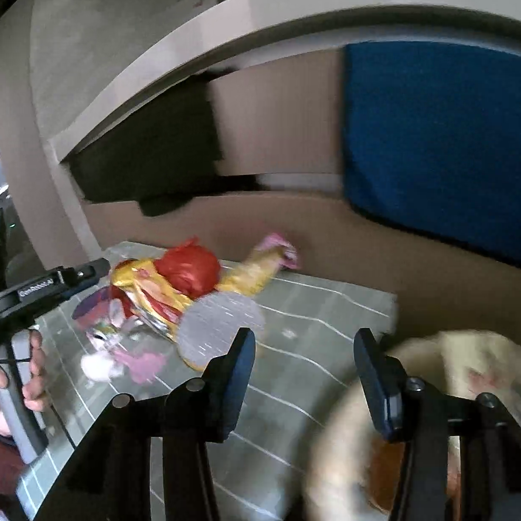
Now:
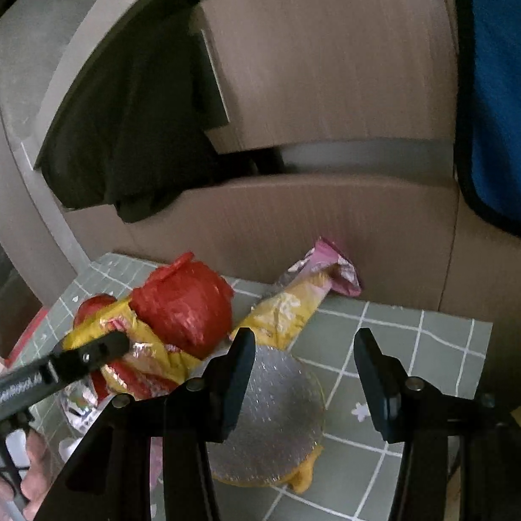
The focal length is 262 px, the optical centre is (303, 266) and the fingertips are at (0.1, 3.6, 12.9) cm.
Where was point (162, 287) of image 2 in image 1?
[175, 255]
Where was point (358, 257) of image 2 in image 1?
[300, 245]
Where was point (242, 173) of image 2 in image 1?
[233, 188]
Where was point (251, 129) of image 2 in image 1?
[239, 163]
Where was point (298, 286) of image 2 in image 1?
[261, 260]
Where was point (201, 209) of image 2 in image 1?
[204, 209]
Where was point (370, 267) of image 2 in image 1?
[307, 251]
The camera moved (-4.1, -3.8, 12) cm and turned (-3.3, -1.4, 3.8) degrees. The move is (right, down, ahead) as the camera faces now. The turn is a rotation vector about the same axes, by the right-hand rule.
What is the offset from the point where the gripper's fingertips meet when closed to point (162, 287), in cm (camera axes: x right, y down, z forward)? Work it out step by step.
Match in image 1: (175, 255)
Lens distortion: significant, but it mostly cancels in the depth
Corrected for the turn = (175, 255) rotated by (3.3, 1.4, -3.8) degrees = (182, 248)
Parallax in y = 248 - 287 = -39 px
Pixels from centre = 248 - 266 = -18 px
Depth = (focal length * move down - pixels from centre * move ahead) / parallax = (262 * (-3.8) - (-18) * 12) / (-39) = (-995.6 - (-216)) / (-39) = -779.6 / (-39) = 20.0 cm
Right of the camera ~ -12.1 cm
Down from the camera ~ 1.8 cm
Offset = (right, down, depth) - fingertips = (-12.1, 1.8, 20.0) - (0.1, 3.6, 12.9) = (-12.2, -1.8, 7.1) cm
Is that point where the fingertips would close? no
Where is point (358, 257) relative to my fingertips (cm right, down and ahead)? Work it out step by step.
Match in image 1: (300, 245)
Lens distortion: small
Corrected for the turn = (300, 245) rotated by (3.3, 1.4, -3.8) degrees = (305, 230)
Parallax in x = 305 - 358 = -53 px
Pixels from centre = 305 - 303 = 2 px
Depth = (focal length * move right - pixels from centre * move ahead) / parallax = (262 * (-4.1) - 2 * 12) / (-53) = (-1074.2 - 24) / (-53) = -1098.2 / (-53) = 20.7 cm
Right of the camera = (x - centre x) * depth / focal length = (358 - 303) * 20.7 / 262 = 4.3 cm
Down from the camera = (y - centre y) * depth / focal length = (257 - 266) * 20.7 / 262 = -0.7 cm
Offset = (right, down, depth) - fingertips = (4.3, -0.7, 20.7) - (0.1, 3.6, 12.9) = (4.2, -4.3, 7.8) cm
Is that point where the fingertips would close? no
